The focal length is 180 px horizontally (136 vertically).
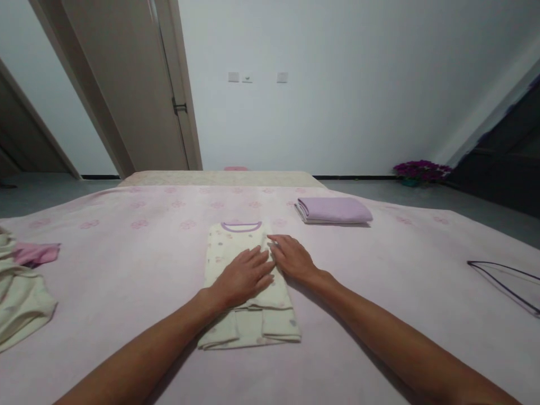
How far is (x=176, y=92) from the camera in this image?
1429 mm

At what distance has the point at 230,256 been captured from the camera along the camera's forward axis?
42.1 centimetres

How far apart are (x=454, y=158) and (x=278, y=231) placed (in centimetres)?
270.1

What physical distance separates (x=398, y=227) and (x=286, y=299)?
0.505 metres

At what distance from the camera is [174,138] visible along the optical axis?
176.4cm

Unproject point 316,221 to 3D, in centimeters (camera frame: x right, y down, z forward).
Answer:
(14.5, 8.1, 58.7)

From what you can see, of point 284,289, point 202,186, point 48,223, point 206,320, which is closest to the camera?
point 206,320

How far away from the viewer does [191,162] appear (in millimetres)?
1907

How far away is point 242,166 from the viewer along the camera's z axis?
5.572 feet

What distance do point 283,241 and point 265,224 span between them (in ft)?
0.526

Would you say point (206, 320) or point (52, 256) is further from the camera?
point (52, 256)

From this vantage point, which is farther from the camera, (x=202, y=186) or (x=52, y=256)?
(x=202, y=186)

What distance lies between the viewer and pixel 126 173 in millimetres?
1765

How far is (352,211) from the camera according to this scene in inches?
23.92

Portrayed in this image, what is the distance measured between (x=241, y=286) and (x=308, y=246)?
0.232 m

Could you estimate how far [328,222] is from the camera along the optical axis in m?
0.594

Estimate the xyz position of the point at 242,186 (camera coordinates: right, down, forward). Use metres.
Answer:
(-0.137, -0.103, 0.832)

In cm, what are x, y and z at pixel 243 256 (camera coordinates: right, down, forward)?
(-6.2, 16.2, 39.8)

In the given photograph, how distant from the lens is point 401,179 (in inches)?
93.46

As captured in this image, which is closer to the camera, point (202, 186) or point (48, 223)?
point (48, 223)

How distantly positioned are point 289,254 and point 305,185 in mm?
602

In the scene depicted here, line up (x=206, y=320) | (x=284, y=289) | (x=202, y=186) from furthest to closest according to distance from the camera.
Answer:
(x=202, y=186)
(x=284, y=289)
(x=206, y=320)

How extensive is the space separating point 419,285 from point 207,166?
1858 mm
